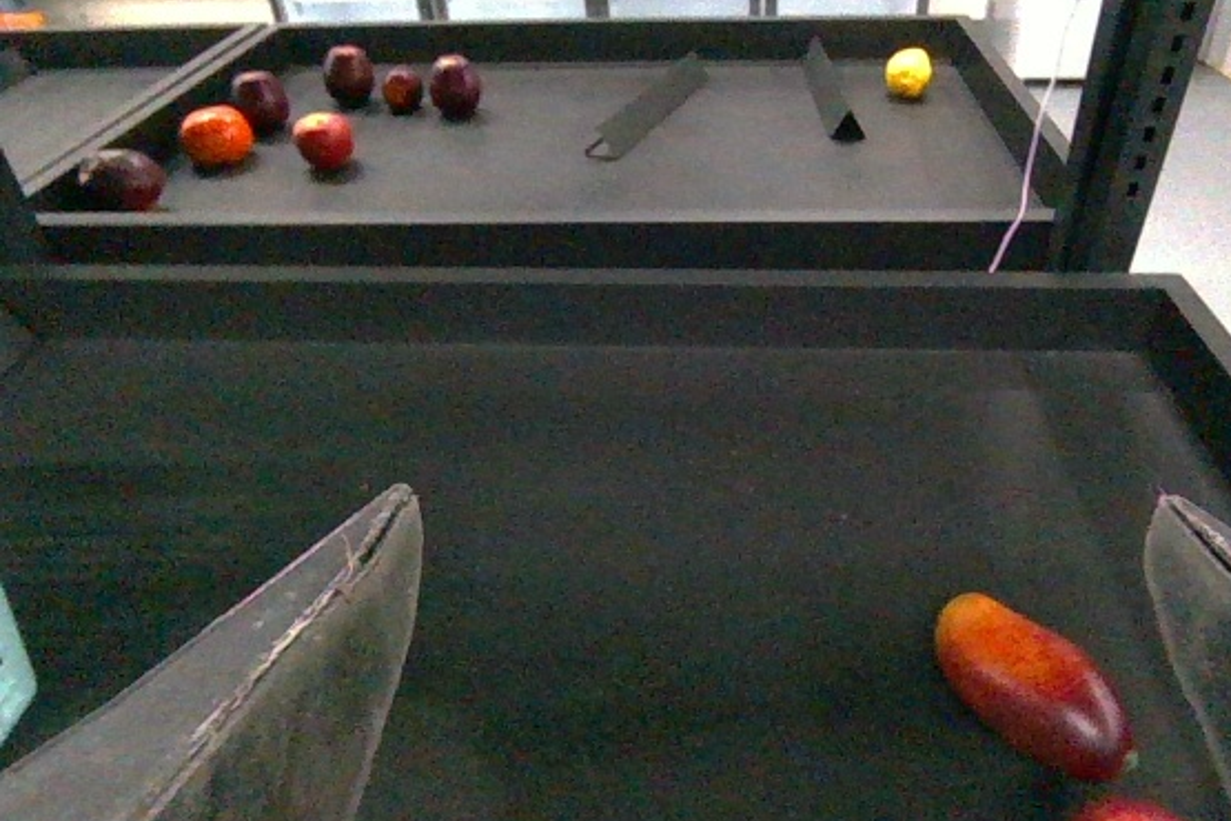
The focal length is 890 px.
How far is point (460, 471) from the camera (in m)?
0.70
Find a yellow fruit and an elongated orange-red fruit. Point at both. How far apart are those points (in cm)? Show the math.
Yellow fruit: at (908, 74), depth ~ 134.6 cm
Elongated orange-red fruit: at (1032, 682), depth ~ 48.0 cm
Difference in the image plane ~ 59.3 cm
Depth difference = 134.6 - 48.0 = 86.6 cm
Total distance = sqrt(difference in the image plane**2 + depth difference**2) = sqrt(59.3**2 + 86.6**2) = 105.0 cm
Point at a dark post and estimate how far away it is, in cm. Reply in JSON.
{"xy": [1154, 5], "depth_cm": 69.1}
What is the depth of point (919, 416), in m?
0.75
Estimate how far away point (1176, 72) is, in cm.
71.4
